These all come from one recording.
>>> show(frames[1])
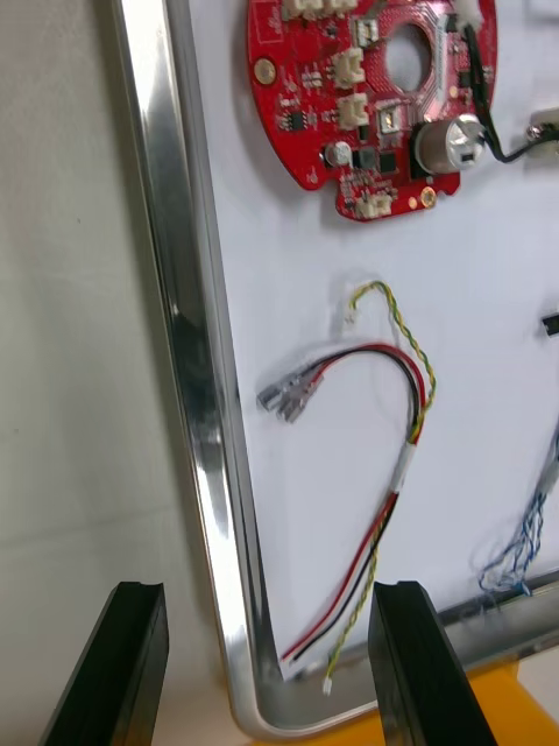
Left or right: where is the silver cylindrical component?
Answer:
Right.
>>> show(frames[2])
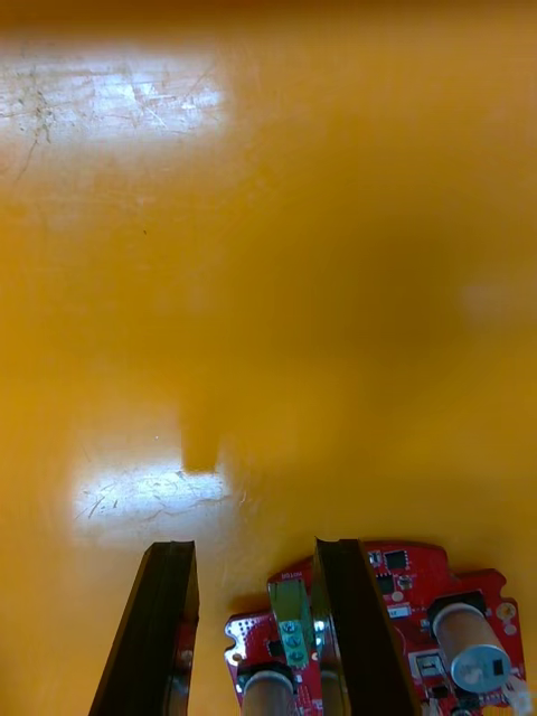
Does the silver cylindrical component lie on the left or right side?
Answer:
Right.
